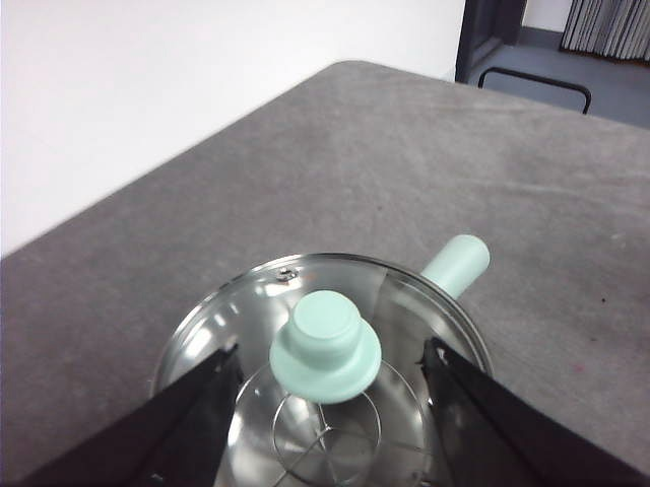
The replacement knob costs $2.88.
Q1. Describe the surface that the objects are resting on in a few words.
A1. A flat, grayish-brown surface

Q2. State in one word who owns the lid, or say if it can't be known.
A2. Unknown

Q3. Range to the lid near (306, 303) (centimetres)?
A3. 19.9 cm

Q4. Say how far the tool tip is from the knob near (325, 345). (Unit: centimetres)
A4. 6.5 cm

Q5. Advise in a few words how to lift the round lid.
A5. Grip its central knob gently

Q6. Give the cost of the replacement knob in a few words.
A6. $2.88

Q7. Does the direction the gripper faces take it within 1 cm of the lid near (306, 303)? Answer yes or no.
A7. no

